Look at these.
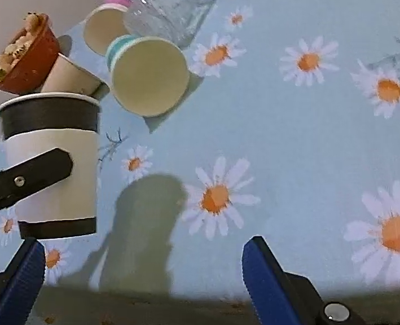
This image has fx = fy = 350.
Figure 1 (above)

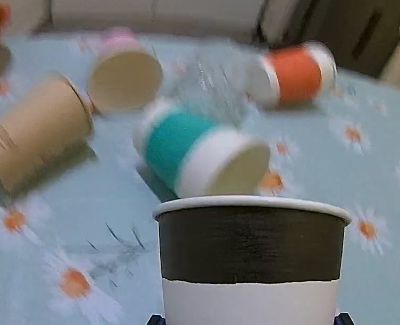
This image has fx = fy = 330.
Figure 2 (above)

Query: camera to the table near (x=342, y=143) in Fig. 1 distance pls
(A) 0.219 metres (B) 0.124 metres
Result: (A) 0.219 metres
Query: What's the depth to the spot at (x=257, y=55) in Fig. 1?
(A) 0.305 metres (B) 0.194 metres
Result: (A) 0.305 metres
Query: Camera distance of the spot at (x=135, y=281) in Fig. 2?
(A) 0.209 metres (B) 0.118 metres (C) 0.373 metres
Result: (A) 0.209 metres
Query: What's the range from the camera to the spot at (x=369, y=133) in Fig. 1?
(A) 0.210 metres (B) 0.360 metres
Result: (A) 0.210 metres
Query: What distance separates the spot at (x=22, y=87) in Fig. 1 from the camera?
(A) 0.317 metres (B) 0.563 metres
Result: (B) 0.563 metres
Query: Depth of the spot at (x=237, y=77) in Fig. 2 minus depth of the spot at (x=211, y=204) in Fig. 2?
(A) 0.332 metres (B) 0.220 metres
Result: (B) 0.220 metres
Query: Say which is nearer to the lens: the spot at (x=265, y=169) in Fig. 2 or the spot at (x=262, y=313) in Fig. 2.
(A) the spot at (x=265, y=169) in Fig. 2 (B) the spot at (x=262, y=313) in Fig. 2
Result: (B) the spot at (x=262, y=313) in Fig. 2
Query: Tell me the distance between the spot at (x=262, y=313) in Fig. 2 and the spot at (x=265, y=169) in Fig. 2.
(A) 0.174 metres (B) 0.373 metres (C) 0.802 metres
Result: (A) 0.174 metres
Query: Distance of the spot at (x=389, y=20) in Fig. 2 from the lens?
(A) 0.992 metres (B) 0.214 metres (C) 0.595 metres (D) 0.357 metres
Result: (A) 0.992 metres
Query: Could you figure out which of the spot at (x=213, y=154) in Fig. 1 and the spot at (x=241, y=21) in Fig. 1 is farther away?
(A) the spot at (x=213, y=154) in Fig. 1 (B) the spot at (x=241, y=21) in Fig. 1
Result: (B) the spot at (x=241, y=21) in Fig. 1
